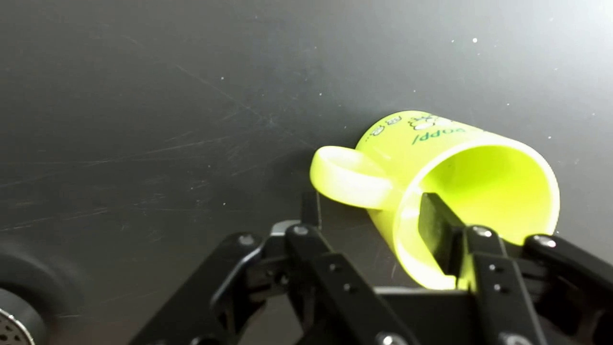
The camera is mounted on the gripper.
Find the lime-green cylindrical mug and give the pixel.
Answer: (493, 191)
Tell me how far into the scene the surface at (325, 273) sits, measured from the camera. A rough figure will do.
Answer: 94 millimetres
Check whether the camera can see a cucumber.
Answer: No
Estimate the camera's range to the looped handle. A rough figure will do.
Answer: 169 millimetres
